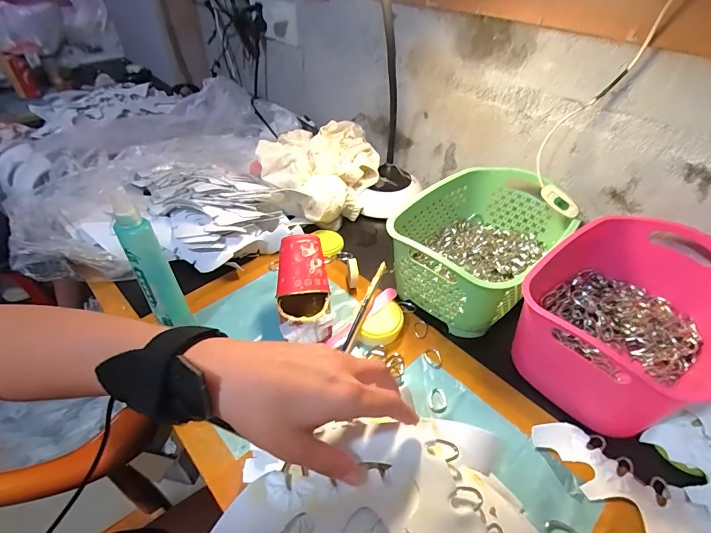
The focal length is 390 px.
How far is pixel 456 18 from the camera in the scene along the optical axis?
571 millimetres

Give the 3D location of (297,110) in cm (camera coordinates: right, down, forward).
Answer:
(-16.2, -43.7, 108.2)

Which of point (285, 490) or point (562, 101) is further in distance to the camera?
point (562, 101)

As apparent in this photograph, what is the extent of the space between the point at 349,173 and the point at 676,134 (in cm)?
46.4

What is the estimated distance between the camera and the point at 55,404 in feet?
3.251

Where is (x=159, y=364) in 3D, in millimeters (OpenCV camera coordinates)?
(-121, 61, 240)

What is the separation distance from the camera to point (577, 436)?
16.72 inches

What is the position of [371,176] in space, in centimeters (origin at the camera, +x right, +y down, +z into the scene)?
(3.0, -17.3, 74.4)

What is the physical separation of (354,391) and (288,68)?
3.028ft

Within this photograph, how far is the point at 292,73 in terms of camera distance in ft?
3.178

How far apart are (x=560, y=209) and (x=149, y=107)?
0.889m

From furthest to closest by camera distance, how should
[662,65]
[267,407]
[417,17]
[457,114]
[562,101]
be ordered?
[457,114], [417,17], [562,101], [662,65], [267,407]

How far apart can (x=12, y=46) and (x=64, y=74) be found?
117 millimetres

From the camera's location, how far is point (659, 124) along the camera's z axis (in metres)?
0.469

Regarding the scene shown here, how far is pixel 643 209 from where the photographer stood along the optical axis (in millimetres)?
531

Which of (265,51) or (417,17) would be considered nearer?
(417,17)

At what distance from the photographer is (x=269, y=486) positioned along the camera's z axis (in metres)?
0.276

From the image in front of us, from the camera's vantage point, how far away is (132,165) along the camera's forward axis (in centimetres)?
56.0

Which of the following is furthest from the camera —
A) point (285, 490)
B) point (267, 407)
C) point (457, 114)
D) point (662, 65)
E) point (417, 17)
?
point (457, 114)

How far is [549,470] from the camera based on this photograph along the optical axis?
401 mm

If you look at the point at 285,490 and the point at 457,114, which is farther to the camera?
the point at 457,114

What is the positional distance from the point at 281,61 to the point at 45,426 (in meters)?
1.085

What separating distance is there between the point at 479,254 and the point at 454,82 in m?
0.285
